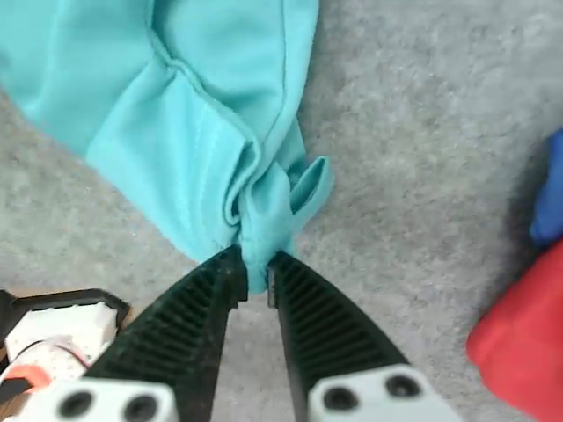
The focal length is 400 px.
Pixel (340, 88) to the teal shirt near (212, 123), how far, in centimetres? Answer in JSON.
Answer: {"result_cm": 4.4}
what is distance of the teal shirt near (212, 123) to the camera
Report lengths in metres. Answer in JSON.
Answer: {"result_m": 0.124}
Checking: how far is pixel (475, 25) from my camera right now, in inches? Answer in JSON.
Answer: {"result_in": 4.6}
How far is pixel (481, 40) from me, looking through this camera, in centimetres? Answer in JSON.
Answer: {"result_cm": 11.9}
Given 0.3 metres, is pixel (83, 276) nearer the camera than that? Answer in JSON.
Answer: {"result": true}
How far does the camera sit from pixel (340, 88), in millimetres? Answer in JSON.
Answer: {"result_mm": 131}
